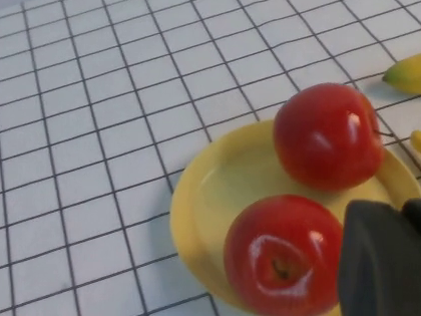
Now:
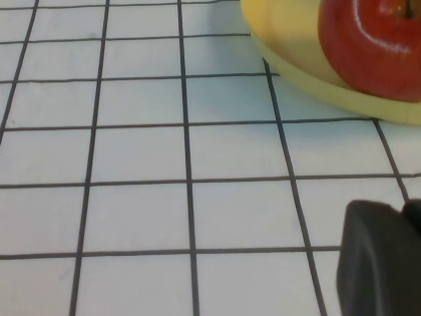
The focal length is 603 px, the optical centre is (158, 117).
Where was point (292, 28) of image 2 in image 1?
[216, 236]
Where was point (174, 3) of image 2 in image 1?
[120, 229]
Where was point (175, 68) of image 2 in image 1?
[138, 306]
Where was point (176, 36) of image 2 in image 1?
[130, 268]
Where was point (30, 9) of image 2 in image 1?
[6, 267]
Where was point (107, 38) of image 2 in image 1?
[77, 285]
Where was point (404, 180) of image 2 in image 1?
out of view
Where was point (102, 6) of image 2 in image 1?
[63, 248]
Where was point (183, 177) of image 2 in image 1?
out of view
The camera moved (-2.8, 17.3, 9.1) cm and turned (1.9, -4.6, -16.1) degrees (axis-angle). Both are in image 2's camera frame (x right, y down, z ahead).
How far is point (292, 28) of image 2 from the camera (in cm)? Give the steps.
Match in image 1: (216, 236)
Lens distortion: small
Corrected for the turn = (216, 236) rotated by (-1.9, 4.6, 16.1) degrees = (226, 276)
Shift in y = 276 - 28 = 248 px
Pixels from centre = 276 - 117 = 159 px
Depth = (focal length * move down - pixels from centre * move ahead) / shift = (603 * 17.3 - 159 * 9.1) / 248 = (10431.9 - 1446.9) / 248 = 8985 / 248 = 36.2 cm
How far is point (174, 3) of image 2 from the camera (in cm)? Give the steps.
Match in image 1: (120, 229)
Lens distortion: small
Corrected for the turn = (120, 229) rotated by (-1.9, 4.6, 16.1) degrees = (135, 241)
Shift in y = 241 - 3 = 238 px
Pixels from centre = 241 - 117 = 124 px
Depth = (focal length * move down - pixels from centre * move ahead) / shift = (603 * 17.3 - 124 * 9.1) / 238 = (10431.9 - 1128.4) / 238 = 9303.5 / 238 = 39.1 cm
